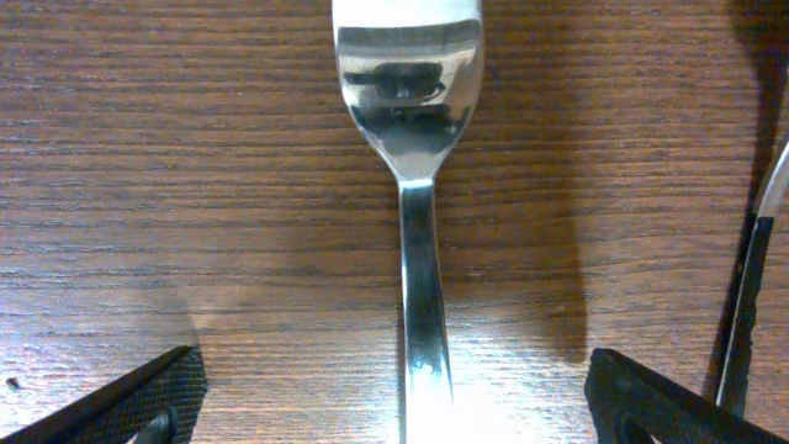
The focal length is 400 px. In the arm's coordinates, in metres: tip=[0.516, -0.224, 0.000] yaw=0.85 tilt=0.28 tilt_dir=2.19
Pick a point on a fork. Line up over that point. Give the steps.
Fork: pixel (407, 111)
Spot straight below the gripper: (388, 356)
Gap right in the image ≈ 0.002 m
Gap up in the image ≈ 0.057 m
Image right, in the arm's axes = (cos(yaw), sin(yaw)) = (cos(0.85), sin(0.85)) = (0.660, 0.751)
Image up, in the arm's axes = (-sin(yaw), cos(yaw)) = (-0.751, 0.660)
Move = gap right × image right + gap up × image up = 0.002 × (0.660, 0.751) + 0.057 × (-0.751, 0.660) = (-0.041, 0.039) m
Goal = tip + move = (0.516, -0.224) + (-0.041, 0.039) = (0.475, -0.185) m
Length of the move = √((-0.041)² + 0.039²) = 0.057 m
Already lined up (within 0.02 m)? 0.057 ≥ 0.02, so no
